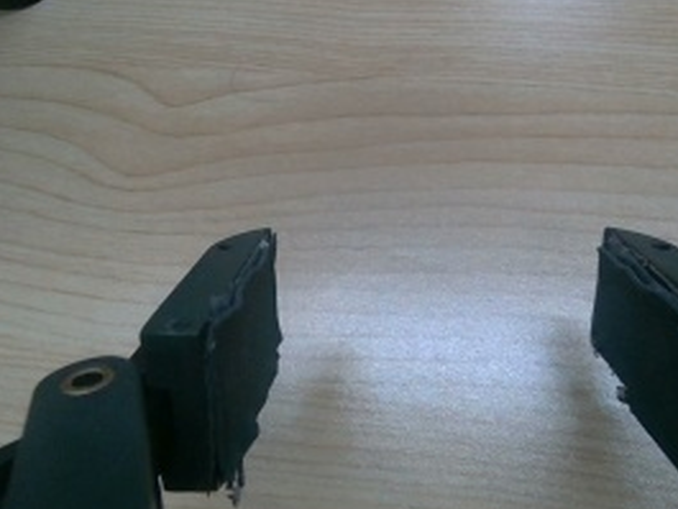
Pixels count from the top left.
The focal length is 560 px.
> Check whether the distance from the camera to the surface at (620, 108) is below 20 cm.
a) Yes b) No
a
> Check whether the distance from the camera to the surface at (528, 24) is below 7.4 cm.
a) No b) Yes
a
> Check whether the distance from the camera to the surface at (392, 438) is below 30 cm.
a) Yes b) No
a
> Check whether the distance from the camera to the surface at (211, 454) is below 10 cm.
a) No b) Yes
b
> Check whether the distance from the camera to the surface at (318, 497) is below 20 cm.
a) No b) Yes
b
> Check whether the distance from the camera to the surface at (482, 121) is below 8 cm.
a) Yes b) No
b
